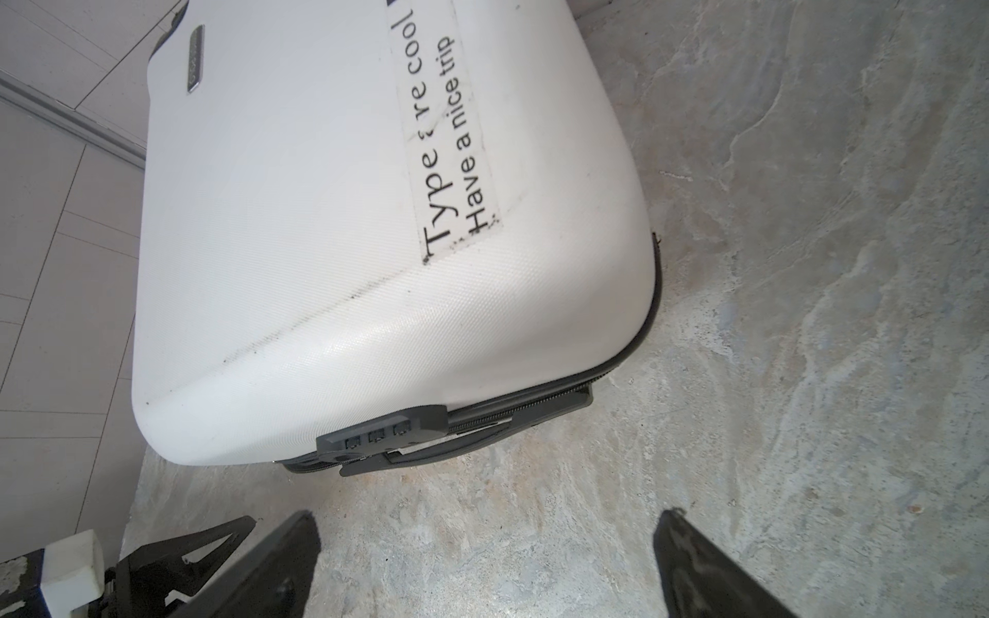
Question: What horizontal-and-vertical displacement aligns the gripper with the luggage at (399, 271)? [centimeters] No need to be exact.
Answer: Adjust 3 centimetres left and 5 centimetres up.

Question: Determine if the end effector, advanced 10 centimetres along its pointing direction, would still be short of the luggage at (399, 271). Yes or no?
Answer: No

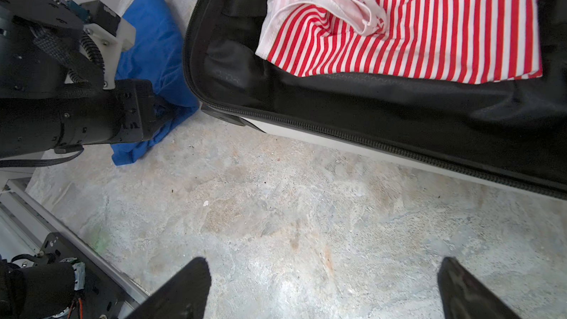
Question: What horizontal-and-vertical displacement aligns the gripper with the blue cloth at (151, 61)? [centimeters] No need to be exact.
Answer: Adjust 28 centimetres left and 1 centimetre up.

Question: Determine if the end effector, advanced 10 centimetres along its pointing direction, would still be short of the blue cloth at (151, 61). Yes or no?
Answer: Yes

